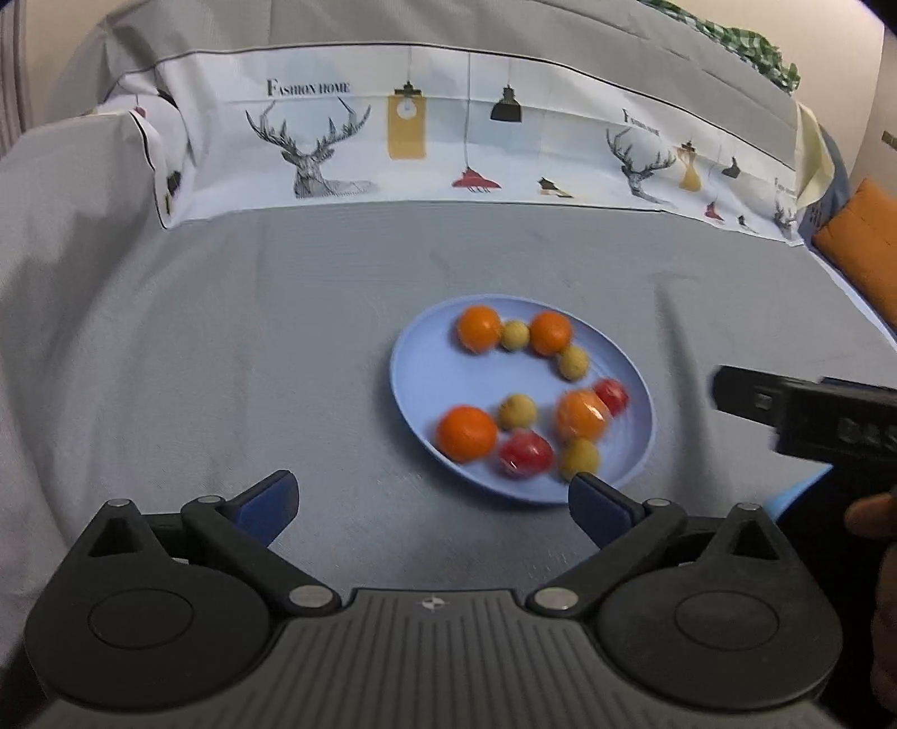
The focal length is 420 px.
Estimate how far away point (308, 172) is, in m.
0.555
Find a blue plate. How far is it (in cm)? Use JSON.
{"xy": [434, 375], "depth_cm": 31.6}
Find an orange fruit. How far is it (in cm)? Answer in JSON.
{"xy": [465, 431], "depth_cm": 25.3}
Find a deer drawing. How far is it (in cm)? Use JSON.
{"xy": [309, 183], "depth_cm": 54.8}
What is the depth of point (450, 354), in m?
0.334
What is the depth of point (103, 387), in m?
0.256
